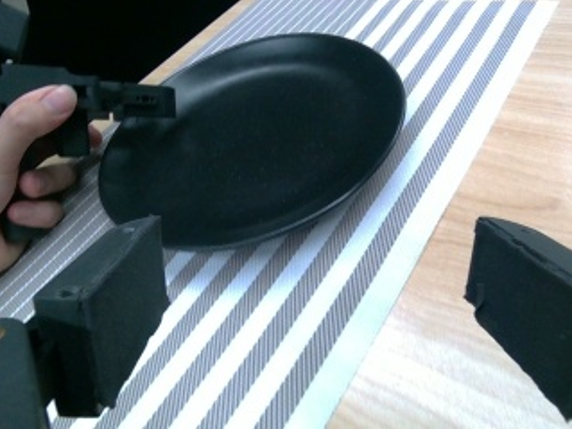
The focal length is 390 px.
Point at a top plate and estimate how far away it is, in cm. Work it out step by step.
Pixel: (273, 146)
Edge pixels: (104, 206), (399, 79)
Size in the image = sqrt((399 - 104)^2 + (206 - 79)^2) = 321 px
True size ≈ 20.3 cm
Depth = focal length * true size / size in the image = 390 * 20.3 / 321 = 24.7 cm
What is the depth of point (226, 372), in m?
0.185
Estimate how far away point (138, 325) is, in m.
0.083
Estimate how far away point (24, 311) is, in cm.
24.2
